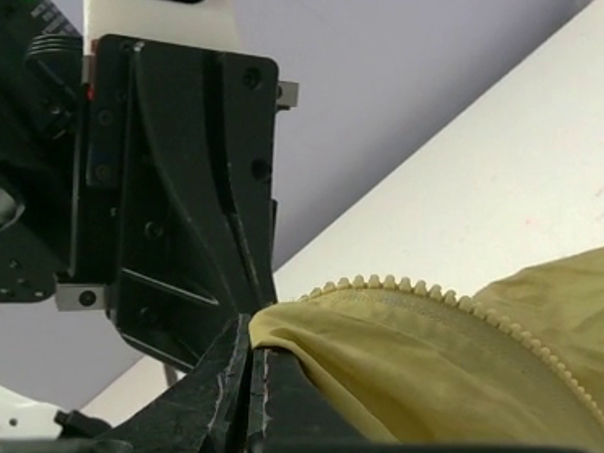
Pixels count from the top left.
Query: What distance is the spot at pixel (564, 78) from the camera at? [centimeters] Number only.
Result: 72.0
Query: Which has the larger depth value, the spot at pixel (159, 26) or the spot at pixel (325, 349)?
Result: spot at pixel (159, 26)
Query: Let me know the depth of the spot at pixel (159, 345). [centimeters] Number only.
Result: 21.0
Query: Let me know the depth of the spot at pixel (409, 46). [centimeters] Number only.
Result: 81.1
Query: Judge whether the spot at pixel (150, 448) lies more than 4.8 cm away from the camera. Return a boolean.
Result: True
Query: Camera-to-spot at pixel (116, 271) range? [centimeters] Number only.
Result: 22.2
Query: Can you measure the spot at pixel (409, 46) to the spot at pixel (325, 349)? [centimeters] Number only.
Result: 74.1
